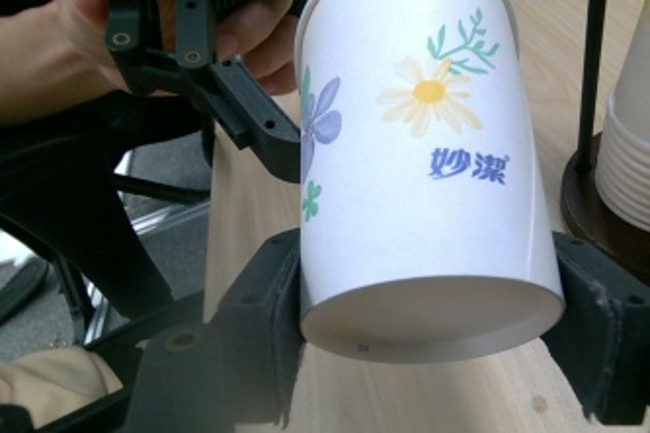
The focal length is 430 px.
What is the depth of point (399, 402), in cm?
18.3
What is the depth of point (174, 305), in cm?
44.9
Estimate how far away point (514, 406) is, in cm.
17.0
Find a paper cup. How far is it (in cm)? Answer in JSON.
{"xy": [432, 287], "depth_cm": 6.8}
